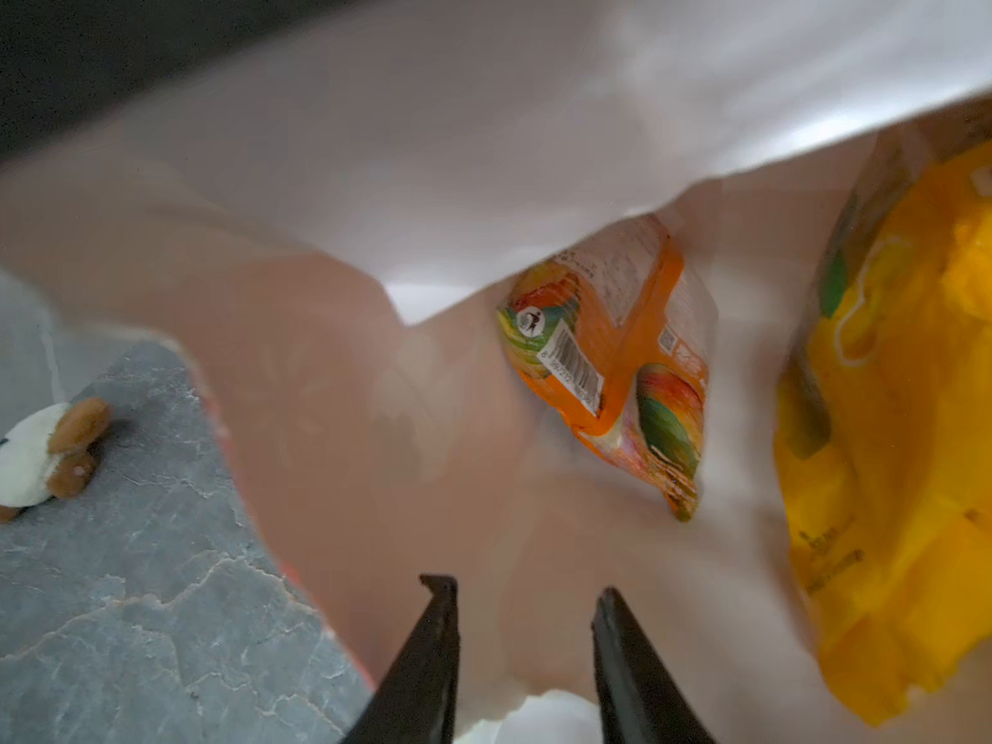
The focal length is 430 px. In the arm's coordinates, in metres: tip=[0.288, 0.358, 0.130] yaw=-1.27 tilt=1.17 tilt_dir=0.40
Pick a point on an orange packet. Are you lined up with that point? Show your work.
Orange packet: at (612, 355)
Going straight down, the gripper lands at: (587, 670)
Error right in the image ≈ 0.029 m
Error up in the image ≈ 0.101 m
Image right, in the arm's axes = (cos(yaw), sin(yaw)) = (cos(-1.27), sin(-1.27)) = (0.296, -0.955)
Image up, in the arm's axes = (-sin(yaw), cos(yaw)) = (0.955, 0.296)
Move = error right × image right + error up × image up = 0.029 × (0.296, -0.955) + 0.101 × (0.955, 0.296) = (0.105, 0.002) m
New position = tip + move = (0.288, 0.358) + (0.105, 0.002) = (0.393, 0.360) m
Length of the move = √(0.105² + 0.002²) = 0.105 m
Lined up (within 0.02 m)? 0.105 ≥ 0.02, so no
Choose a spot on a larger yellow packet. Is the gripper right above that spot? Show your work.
Larger yellow packet: at (971, 428)
Going straight down, the gripper lands at: (587, 670)
Error right in the image ≈ 0.100 m
Error up in the image ≈ 0.026 m
Image right, in the arm's axes = (cos(yaw), sin(yaw)) = (cos(-1.27), sin(-1.27)) = (0.296, -0.955)
Image up, in the arm's axes = (-sin(yaw), cos(yaw)) = (0.955, 0.296)
Move = error right × image right + error up × image up = 0.100 × (0.296, -0.955) + 0.026 × (0.955, 0.296) = (0.054, -0.088) m
New position = tip + move = (0.288, 0.358) + (0.054, -0.088) = (0.342, 0.270) m
Length of the move = √(0.054² + (-0.088)²) = 0.103 m
Lined up (within 0.02 m)? 0.103 ≥ 0.02, so no
